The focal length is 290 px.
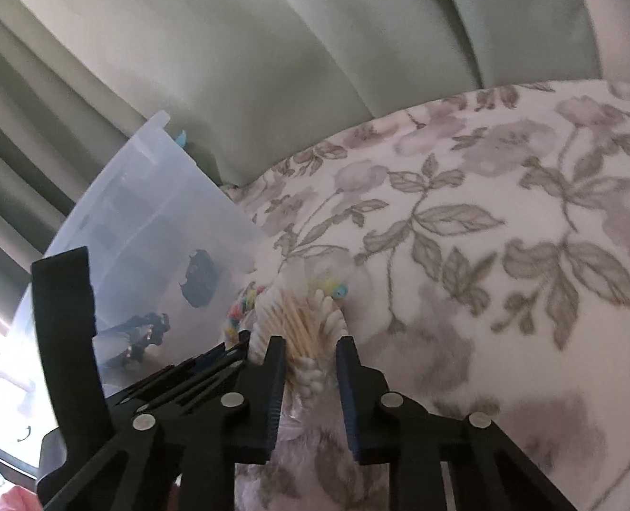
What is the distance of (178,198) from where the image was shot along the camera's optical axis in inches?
8.67

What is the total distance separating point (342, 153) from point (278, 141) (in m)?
0.085

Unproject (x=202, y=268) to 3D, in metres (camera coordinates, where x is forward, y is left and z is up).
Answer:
(0.240, 0.096, -0.010)

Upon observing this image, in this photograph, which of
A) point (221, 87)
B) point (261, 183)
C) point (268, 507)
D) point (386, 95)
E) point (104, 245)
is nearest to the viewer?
point (268, 507)

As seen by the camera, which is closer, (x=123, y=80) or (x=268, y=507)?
(x=268, y=507)

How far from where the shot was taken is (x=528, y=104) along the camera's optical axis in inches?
6.52

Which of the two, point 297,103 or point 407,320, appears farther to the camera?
point 297,103

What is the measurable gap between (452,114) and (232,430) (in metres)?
0.267

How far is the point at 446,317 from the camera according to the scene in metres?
0.130

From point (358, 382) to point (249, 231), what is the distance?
0.219 meters

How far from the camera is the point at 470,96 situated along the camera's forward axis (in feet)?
0.657

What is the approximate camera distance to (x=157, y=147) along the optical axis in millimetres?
200

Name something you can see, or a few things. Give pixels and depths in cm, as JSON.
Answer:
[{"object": "blanket", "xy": [517, 265], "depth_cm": 11.9}]

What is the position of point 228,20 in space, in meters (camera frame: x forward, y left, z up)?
(0.197, 0.077, 0.219)

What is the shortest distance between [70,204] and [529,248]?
548 mm

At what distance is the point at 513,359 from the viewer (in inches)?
3.81

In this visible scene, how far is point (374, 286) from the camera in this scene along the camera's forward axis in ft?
0.561

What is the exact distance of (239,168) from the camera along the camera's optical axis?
15.60 inches
